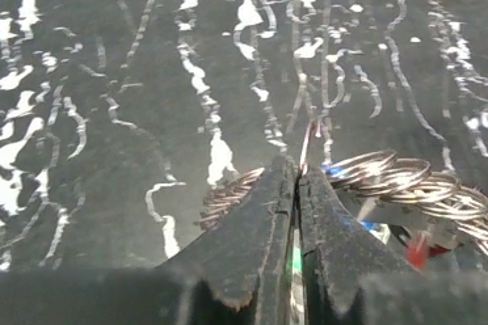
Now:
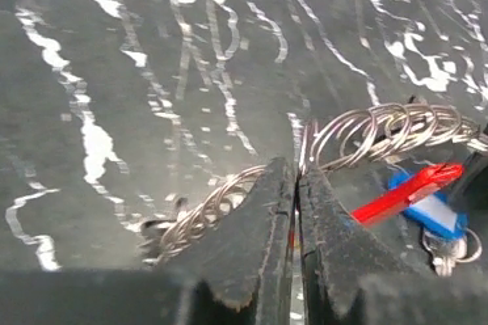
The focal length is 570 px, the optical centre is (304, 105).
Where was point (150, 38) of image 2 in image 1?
[274, 80]
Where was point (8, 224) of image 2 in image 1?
[146, 202]
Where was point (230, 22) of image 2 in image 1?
[338, 79]
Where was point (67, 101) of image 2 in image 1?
[203, 118]
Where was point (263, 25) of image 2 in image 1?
[364, 85]
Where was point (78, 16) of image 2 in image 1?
[222, 54]
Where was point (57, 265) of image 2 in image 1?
[175, 241]
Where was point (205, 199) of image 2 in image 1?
hidden
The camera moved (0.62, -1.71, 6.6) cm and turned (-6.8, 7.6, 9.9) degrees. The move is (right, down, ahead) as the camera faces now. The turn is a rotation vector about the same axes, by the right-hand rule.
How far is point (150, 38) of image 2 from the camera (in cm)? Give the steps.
In image 1: (274, 80)
Lens distortion: small
With the camera's turn undone = (274, 80) rotated by (6.8, -7.6, -9.9) degrees = (187, 23)
Shift in x = 187 - 150 = 37 px
Pixels from centre = 187 - 304 = -117 px
Depth = (focal length × move right - pixels from centre × move ahead) / shift = (570 × 0.62 - (-117) × 6.6) / 37 = (353.4 - (-772.2)) / 37 = 1125.6 / 37 = 30.4 cm
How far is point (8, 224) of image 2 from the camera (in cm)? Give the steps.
In image 1: (146, 202)
Lens distortion: small
With the camera's turn undone = (146, 202) rotated by (6.8, -7.6, -9.9) degrees = (79, 169)
Shift in x = 79 - 8 = 71 px
Pixels from centre = 79 - 304 = -225 px
Depth = (focal length × move right - pixels from centre × move ahead) / shift = (570 × 0.62 - (-225) × 6.6) / 71 = (353.4 - (-1485)) / 71 = 1838.4 / 71 = 25.9 cm
